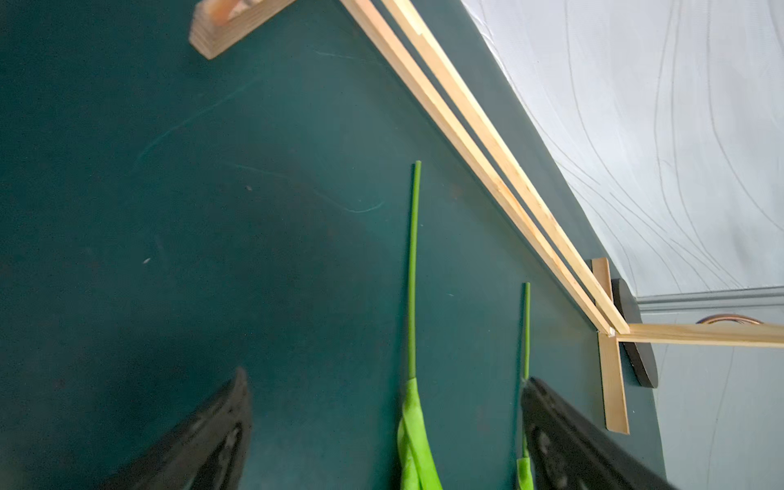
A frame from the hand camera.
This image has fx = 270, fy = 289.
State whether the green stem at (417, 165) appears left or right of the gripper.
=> I'd say right.
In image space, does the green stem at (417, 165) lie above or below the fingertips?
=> The green stem at (417, 165) appears above the fingertips in the photo.
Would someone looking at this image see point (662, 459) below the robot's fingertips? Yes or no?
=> Yes.
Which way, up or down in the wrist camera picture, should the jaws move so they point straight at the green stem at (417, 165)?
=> Should be up.
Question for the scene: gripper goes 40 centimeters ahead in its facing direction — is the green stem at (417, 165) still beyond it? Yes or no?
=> no
